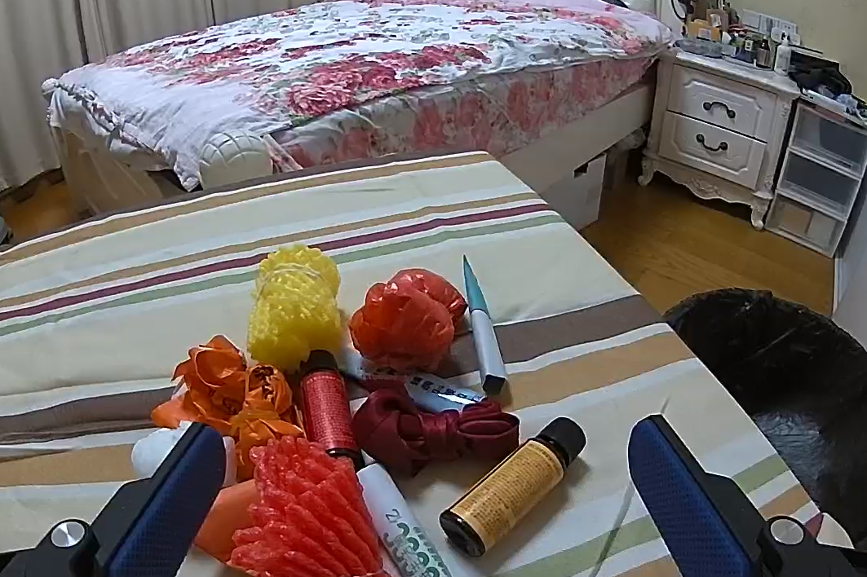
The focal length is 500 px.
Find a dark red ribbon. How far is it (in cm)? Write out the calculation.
Position in the image: (407, 438)
Edges: (352, 426), (517, 446)
Size in pixels = sqrt((517 - 352)^2 + (446 - 426)^2) = 166 px
Actual size ≈ 7.0 cm
Distance = focal length * actual size / size in pixels = 500 * 7.0 / 166 = 21.1 cm
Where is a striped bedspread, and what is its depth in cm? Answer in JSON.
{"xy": [26, 360], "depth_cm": 26.7}
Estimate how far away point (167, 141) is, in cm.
62.5
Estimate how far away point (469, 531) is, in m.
0.170
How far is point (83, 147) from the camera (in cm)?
143.9
